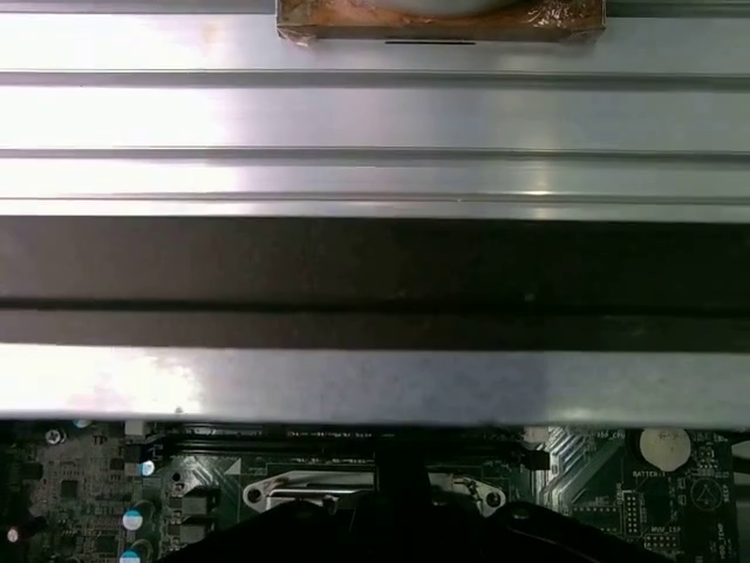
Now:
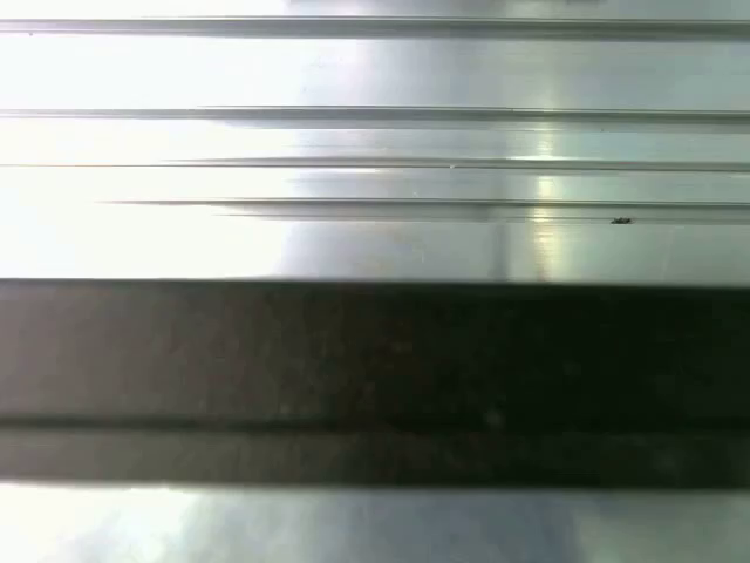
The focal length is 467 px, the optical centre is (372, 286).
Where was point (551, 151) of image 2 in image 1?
[548, 186]
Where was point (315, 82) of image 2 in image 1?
[325, 124]
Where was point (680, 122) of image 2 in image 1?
[667, 160]
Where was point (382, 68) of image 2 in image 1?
[388, 111]
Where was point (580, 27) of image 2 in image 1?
[571, 75]
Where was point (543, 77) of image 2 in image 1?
[538, 120]
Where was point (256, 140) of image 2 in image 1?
[268, 177]
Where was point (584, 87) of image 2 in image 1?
[577, 128]
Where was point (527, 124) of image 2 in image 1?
[527, 163]
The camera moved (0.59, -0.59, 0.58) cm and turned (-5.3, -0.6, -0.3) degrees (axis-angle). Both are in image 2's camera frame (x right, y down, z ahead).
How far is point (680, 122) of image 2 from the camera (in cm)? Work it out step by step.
Same point in image 1: (667, 160)
Lens distortion: small
With the camera's turn undone = (667, 160) rotated by (5.3, 0.6, 0.3) degrees = (684, 113)
Parallax in y = 113 − 122 = -9 px, too small to triangulate
Depth ≈ 20.1 cm
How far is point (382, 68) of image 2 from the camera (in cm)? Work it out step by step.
Same point in image 1: (388, 111)
Lens distortion: small
With the camera's turn undone = (388, 111) rotated by (5.3, 0.6, 0.3) degrees = (395, 60)
Parallax in x = 395 − 382 = 13 px
Pixels from centre = 395 − 372 = 23 px
Depth = (focal length × move right − pixels from centre × move ahead) / parallax = (467 × 0.59 − 23 × 0.58) / 13 = (275.53 − 13.34) / 13 = 262.19 / 13 = 20.2 cm
